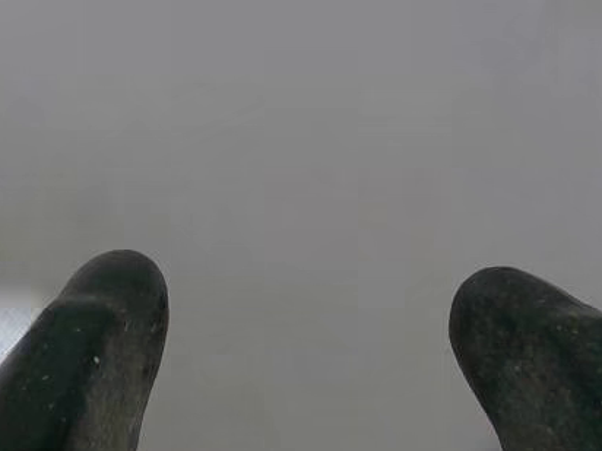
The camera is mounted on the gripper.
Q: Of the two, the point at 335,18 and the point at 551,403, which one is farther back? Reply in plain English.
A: My answer is the point at 335,18.
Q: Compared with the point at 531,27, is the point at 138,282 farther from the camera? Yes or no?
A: No
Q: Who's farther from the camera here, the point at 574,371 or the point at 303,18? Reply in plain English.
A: That would be the point at 303,18.
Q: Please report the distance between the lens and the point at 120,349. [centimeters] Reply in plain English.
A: About 7.3 centimetres from the camera.
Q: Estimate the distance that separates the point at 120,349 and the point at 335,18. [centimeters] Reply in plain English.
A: Estimated: 20.7 centimetres.
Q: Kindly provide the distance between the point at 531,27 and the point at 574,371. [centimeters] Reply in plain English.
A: About 20.7 centimetres apart.
